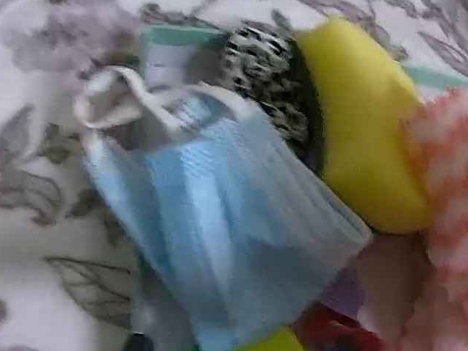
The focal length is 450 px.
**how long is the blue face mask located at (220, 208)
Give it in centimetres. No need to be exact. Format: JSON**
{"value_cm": 10}

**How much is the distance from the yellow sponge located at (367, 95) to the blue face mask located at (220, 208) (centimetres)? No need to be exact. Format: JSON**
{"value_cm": 8}

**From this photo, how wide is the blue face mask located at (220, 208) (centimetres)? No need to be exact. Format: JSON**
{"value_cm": 7}

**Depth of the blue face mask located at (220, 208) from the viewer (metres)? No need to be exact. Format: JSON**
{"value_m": 0.15}

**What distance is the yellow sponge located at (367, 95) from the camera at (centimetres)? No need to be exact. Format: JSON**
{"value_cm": 18}

